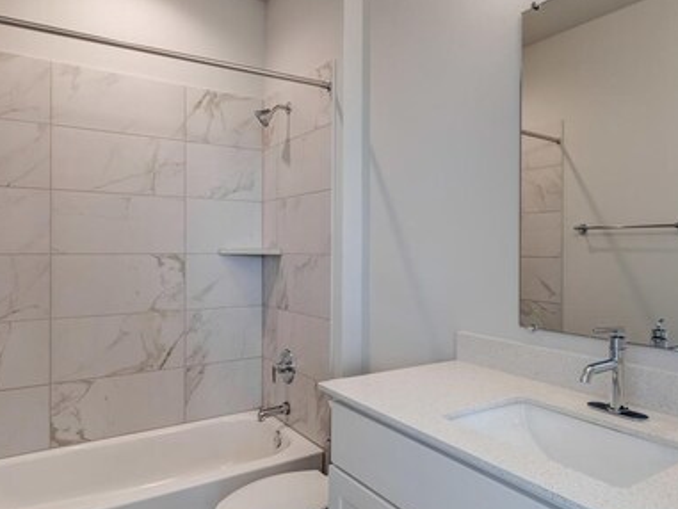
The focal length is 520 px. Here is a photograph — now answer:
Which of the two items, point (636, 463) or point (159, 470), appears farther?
point (159, 470)

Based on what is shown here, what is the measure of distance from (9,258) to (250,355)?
3.93 ft

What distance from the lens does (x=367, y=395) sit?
135cm

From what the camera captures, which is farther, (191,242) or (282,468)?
(191,242)

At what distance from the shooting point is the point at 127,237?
2.66 meters

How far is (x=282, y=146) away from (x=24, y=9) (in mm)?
1247

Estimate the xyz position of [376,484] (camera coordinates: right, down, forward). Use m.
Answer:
(0.10, 0.56, 1.27)

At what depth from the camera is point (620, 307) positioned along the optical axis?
129 centimetres

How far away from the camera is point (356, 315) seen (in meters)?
2.26

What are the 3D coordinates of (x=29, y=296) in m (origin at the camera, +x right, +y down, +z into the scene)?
(-1.36, 0.19, 2.47)

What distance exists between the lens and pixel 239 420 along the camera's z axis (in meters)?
2.83

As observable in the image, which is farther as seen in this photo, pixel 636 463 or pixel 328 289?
pixel 328 289

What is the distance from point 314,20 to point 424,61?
2.74 ft

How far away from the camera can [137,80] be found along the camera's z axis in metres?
2.67

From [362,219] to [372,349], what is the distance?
0.56 meters

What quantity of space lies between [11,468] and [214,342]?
98 centimetres

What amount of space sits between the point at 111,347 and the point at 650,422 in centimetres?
234

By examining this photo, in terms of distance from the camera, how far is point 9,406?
95.4 inches

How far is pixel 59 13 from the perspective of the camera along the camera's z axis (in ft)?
8.28

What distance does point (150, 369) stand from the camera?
270 cm

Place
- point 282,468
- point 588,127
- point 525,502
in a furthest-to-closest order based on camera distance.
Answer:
point 282,468 → point 588,127 → point 525,502

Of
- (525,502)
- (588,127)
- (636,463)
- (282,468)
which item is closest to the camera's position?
(525,502)

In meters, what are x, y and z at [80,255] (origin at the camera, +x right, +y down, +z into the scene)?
(-1.19, 0.00, 2.57)
